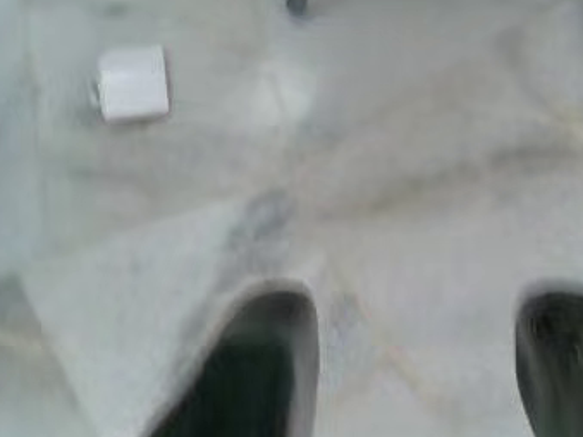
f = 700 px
Does a 0.13 metres opening suffice to grasp the white scrap across its width? Return a boolean.
Answer:
True
I'd like the distance from the camera to the white scrap. Answer in a sentence.
Answer:
The camera is 0.83 metres from the white scrap.
